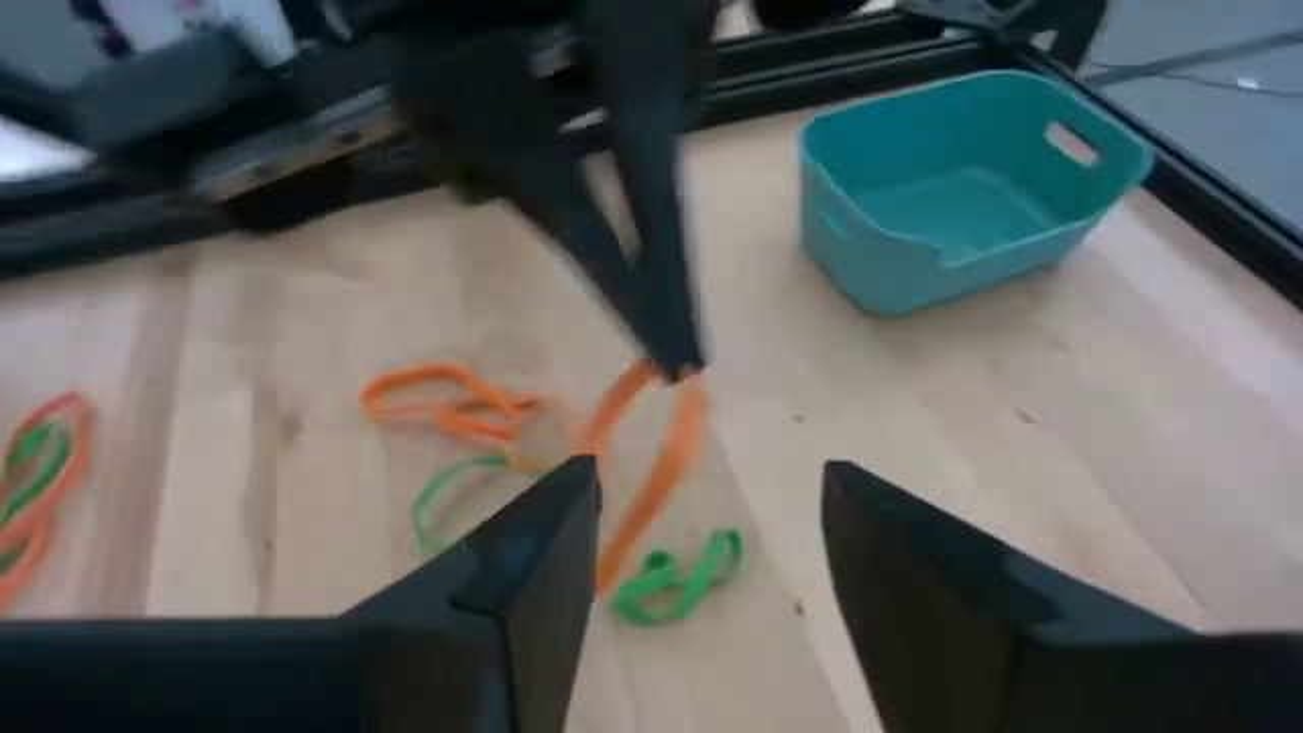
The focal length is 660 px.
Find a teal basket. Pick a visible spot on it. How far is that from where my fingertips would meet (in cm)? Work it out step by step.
Where the fingertips would meet: at (717, 481), depth: about 10.9 cm
Teal basket: at (959, 188), depth: about 38.5 cm
Ahead = object depth - fingertip depth = 38.5 - 10.9 = 27.6 cm
Right of the fingertips: about 16.9 cm
Down from the fingertips: about -12.4 cm
Straight-line distance = sqrt(ahead^2 + right^2 + down^2) = sqrt(27.6^2 + 16.9^2 + (-12.4)^2) = 34.7 cm
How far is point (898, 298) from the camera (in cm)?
31.7
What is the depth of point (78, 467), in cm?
28.7
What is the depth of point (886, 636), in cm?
8.3
